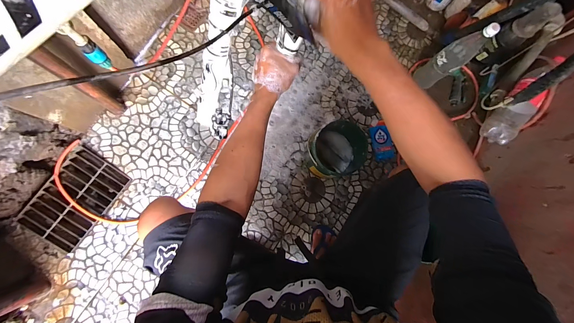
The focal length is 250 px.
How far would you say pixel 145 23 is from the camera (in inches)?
33.22

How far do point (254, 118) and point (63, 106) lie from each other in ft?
2.114

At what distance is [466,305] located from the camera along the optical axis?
25.5 centimetres

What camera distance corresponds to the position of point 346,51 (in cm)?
34.3

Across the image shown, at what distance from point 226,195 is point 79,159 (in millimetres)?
745

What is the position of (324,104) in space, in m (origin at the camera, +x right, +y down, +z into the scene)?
(0.142, -0.216, 0.941)

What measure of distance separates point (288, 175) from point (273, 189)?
73mm

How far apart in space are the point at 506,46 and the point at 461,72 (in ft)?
0.487

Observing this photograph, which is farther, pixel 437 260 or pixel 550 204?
pixel 550 204

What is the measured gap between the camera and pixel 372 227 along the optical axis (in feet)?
1.977

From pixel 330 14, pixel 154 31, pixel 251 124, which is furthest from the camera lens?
pixel 154 31

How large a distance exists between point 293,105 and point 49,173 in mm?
844

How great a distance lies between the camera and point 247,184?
1.356ft

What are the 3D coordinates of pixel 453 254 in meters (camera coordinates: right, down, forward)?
(0.189, 0.106, 0.279)

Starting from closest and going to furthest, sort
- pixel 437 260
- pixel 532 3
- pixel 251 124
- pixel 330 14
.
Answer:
1. pixel 437 260
2. pixel 330 14
3. pixel 251 124
4. pixel 532 3

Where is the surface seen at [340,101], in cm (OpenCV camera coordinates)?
(20.8, -23.1, 95.0)

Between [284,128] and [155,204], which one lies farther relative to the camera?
[284,128]

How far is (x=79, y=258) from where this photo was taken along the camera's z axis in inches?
30.53

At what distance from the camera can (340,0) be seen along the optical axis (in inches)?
12.20

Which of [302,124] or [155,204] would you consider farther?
[302,124]

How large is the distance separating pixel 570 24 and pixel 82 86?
1509mm

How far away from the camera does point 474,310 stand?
249mm

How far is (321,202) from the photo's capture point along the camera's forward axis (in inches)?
35.15
